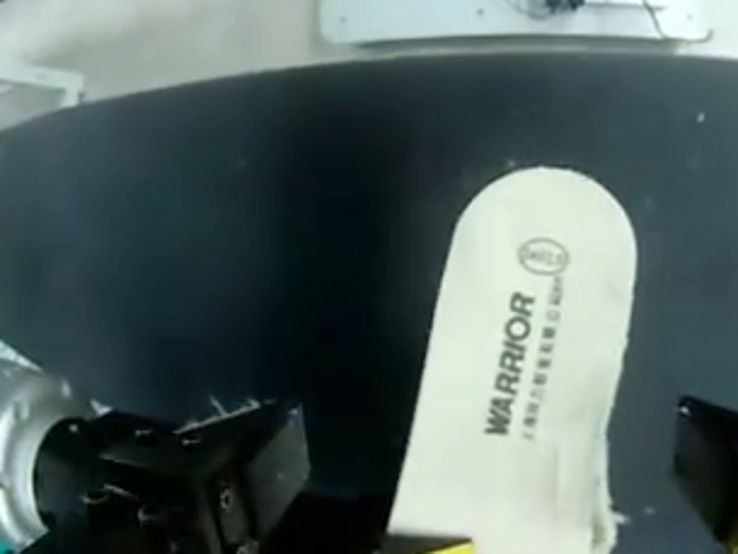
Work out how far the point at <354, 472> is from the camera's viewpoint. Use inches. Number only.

14

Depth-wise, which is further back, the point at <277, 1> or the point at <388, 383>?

point at <277, 1>

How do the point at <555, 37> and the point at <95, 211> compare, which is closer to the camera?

point at <95, 211>

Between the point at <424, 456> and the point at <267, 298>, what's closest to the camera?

point at <424, 456>

